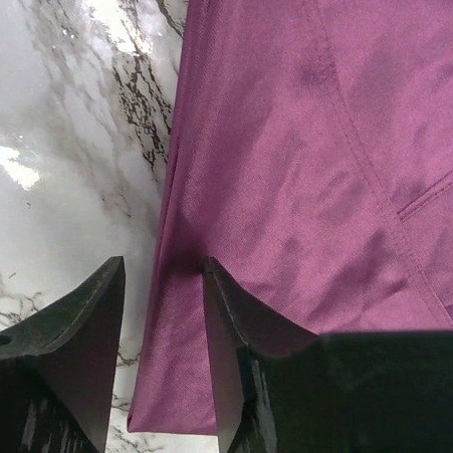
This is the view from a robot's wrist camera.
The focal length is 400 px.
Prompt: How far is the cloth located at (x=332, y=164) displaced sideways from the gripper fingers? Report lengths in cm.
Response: right 6.9 cm

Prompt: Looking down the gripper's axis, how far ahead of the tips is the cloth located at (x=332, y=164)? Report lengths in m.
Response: 0.036 m

